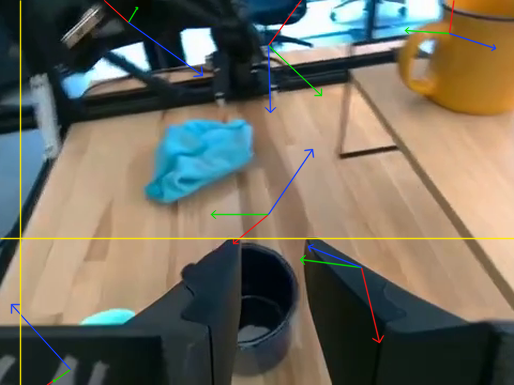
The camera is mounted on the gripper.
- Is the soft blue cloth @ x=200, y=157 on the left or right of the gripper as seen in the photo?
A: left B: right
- A
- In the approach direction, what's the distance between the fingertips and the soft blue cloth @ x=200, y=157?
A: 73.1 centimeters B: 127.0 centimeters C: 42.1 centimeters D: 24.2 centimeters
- C
